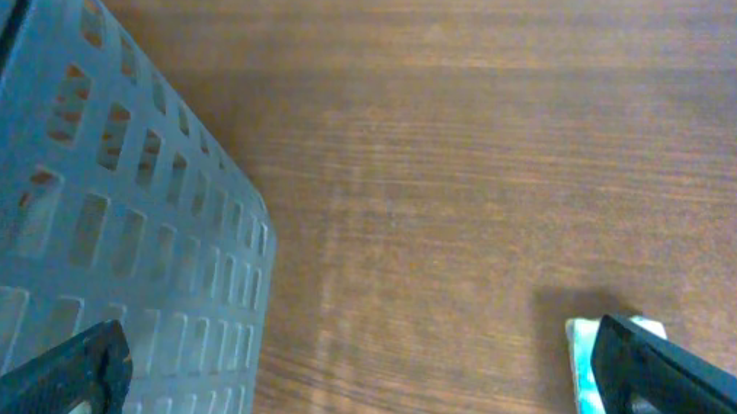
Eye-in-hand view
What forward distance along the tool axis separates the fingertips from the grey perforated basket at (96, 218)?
7.0 centimetres.
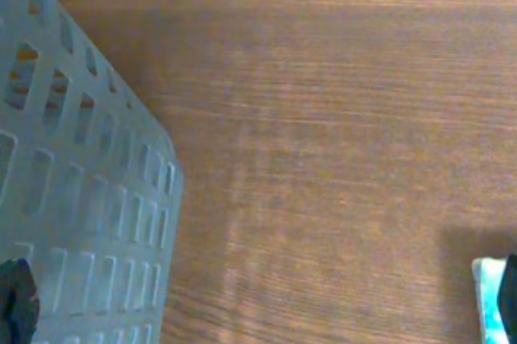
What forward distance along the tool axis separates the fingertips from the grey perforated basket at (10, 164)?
7.2 centimetres.
